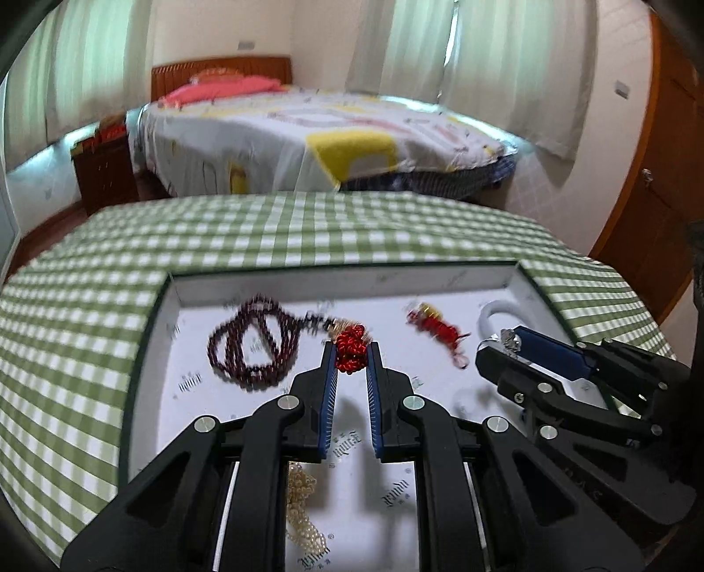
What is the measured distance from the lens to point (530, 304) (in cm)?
22.9

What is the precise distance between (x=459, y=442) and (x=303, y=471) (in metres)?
0.093

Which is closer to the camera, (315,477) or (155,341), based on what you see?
(315,477)

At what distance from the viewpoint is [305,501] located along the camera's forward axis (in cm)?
10.8

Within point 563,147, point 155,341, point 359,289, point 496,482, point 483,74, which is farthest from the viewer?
point 483,74

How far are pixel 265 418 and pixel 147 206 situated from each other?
0.465 m

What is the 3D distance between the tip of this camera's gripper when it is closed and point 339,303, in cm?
9.0

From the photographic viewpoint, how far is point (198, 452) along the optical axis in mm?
53

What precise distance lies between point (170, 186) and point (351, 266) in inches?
47.60

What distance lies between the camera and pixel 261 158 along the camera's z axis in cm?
44.9

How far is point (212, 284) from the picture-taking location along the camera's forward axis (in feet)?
0.614

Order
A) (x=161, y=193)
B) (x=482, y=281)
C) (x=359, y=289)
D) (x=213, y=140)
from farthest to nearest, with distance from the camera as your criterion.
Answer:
(x=161, y=193) → (x=213, y=140) → (x=482, y=281) → (x=359, y=289)

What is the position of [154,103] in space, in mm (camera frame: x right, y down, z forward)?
(-1451, -1331, 1245)

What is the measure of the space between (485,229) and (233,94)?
184.8 cm

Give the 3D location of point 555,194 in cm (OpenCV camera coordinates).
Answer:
(117.9, -52.1, 118.7)

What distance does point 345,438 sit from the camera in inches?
5.50

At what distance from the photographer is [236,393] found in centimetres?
15.0

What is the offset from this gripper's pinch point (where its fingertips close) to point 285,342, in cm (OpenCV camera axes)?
(-4.6, 0.5, 4.9)

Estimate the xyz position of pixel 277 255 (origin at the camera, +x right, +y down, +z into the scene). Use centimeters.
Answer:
(-7.3, -2.8, 25.8)

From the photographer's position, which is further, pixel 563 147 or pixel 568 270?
pixel 563 147

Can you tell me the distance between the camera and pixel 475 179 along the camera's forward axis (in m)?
0.973

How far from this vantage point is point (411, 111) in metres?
1.099

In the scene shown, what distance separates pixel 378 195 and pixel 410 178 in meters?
0.221

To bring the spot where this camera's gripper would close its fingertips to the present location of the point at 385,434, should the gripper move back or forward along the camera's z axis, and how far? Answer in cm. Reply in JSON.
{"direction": "back", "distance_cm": 6.2}

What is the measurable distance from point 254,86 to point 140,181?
1119mm

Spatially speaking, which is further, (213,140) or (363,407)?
(213,140)

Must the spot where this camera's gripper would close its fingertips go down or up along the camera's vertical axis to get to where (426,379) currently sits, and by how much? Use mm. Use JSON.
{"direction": "down", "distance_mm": 31}
